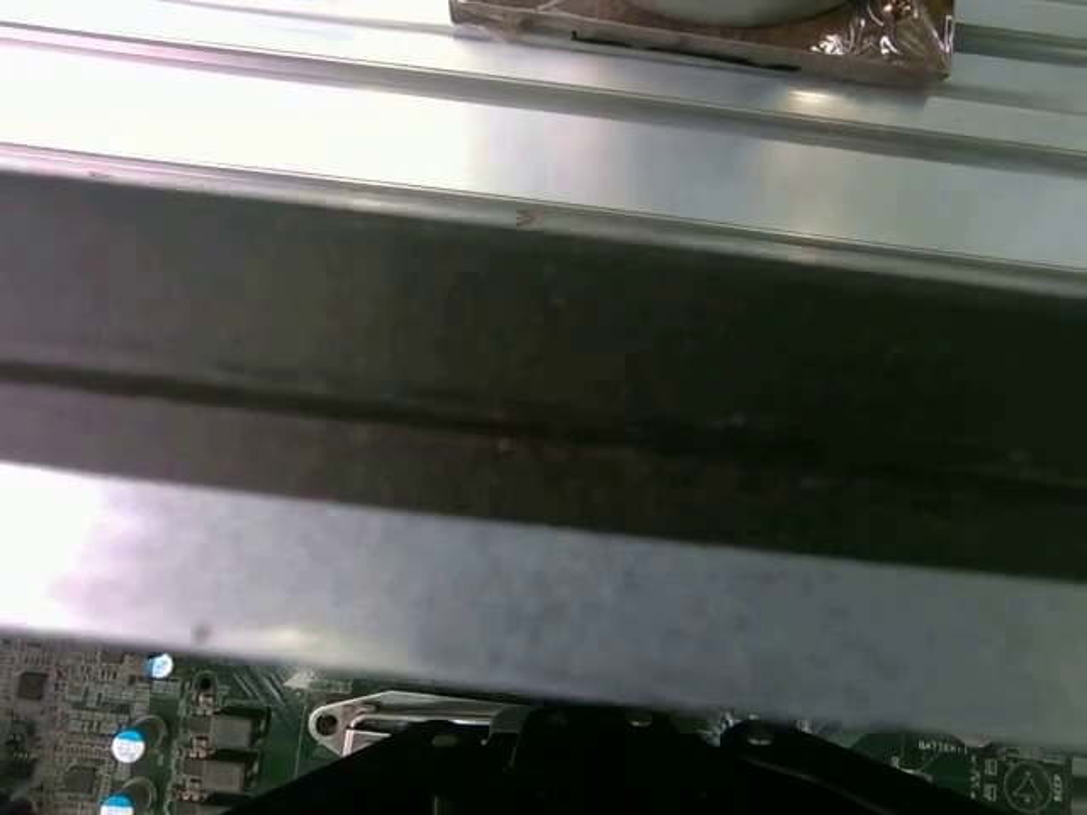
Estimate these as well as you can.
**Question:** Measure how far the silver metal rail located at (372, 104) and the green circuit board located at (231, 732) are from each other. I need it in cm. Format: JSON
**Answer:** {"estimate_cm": 18.7}

